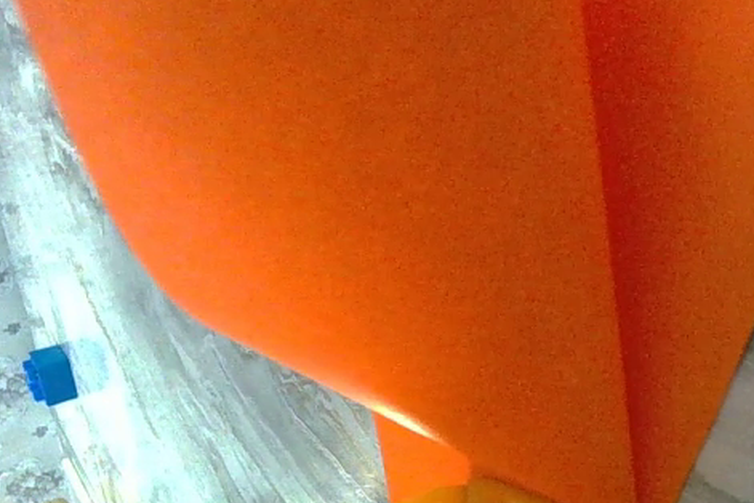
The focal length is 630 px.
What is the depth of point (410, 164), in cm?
8.2
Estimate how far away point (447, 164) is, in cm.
7.7
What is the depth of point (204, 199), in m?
0.127
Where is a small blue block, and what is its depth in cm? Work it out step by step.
Position in the image: (47, 369)
Opposite edges: (40, 350), (58, 403)
Span in the image = √((58 − 40)² + (403 − 350)²) = 56 px
Physical span ≈ 4.0 cm
Distance from the camera = focal length × physical span / span in the image = 630 × 4.0 / 56 = 45.0 cm
